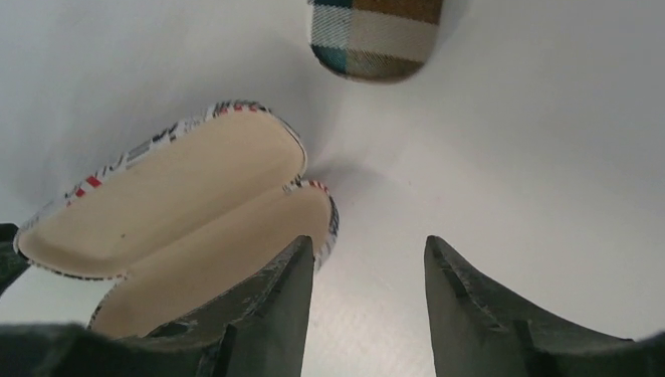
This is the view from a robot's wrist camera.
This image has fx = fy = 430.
Estimate the distance that separates the spot at pixel (22, 10) and the spot at pixel (480, 114). [m]
0.263 m
Give an estimate of the distance between the spot at pixel (182, 135) and the spot at pixel (230, 319). [m]
0.131 m
What's the z-distance of the spot at pixel (363, 107) from the camera? [m]
0.224 m
Estimate how far from the lens the spot at pixel (480, 114) is. [m]
0.210 m
Depth-wise, the spot at pixel (597, 93) or the spot at pixel (22, 10): which comes first?
the spot at pixel (597, 93)
